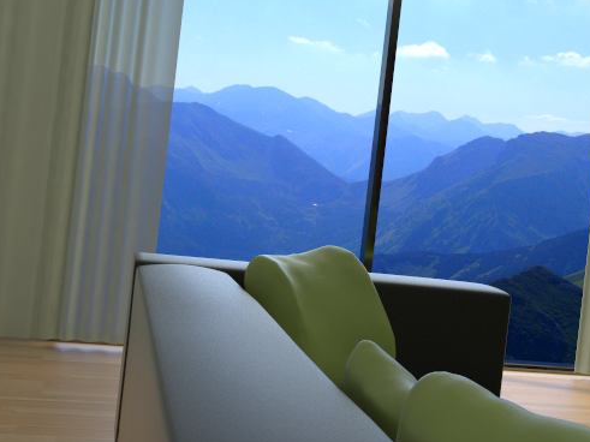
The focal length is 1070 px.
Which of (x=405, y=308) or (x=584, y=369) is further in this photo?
(x=584, y=369)

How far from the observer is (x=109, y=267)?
490cm

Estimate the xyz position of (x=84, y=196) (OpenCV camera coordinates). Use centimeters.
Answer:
(-92, -11, 484)

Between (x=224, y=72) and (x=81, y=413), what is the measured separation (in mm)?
7820

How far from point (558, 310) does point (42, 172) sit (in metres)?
7.59

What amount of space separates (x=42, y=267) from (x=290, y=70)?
22.2 ft

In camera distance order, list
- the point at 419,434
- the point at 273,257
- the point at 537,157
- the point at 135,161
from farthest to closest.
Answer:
the point at 537,157 → the point at 135,161 → the point at 273,257 → the point at 419,434

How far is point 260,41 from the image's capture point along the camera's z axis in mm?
11243

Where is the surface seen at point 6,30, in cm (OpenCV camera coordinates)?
(-124, -82, 474)

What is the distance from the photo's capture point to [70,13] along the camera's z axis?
4.82 m

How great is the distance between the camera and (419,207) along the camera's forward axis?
37.6ft

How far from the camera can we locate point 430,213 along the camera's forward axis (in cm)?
1145

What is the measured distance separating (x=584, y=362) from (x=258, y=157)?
646 cm

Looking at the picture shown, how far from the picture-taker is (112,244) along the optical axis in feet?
16.1

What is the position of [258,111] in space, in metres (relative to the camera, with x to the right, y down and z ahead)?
(-0.37, -1.16, 11.29)

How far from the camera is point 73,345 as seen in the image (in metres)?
4.92

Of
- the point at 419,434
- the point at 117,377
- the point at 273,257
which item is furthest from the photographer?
the point at 117,377

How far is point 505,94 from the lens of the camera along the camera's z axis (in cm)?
1129

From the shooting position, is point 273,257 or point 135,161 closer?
point 273,257

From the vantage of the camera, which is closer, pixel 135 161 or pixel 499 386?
pixel 499 386

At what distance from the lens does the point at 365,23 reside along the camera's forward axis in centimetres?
1138

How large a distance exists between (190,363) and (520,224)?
10.2 m

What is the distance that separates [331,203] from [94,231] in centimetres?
672
